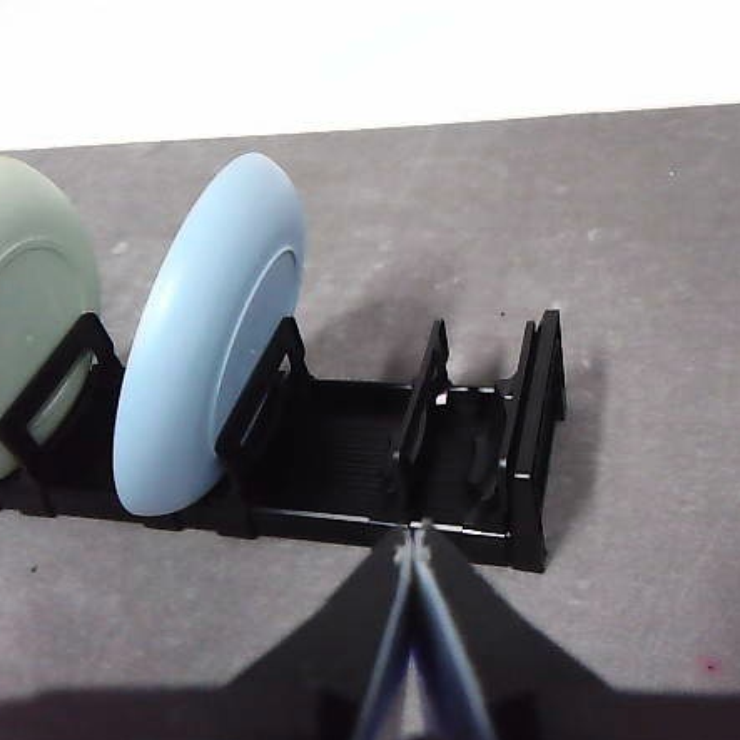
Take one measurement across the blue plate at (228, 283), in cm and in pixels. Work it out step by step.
Actual size: about 18.4 cm
Edges: (130, 510), (280, 168)
Size in pixels = sqrt((280 - 130)^2 + (510 - 168)^2) = 373 px
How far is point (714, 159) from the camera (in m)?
0.628
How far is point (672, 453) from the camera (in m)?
0.430
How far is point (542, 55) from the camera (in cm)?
70.4
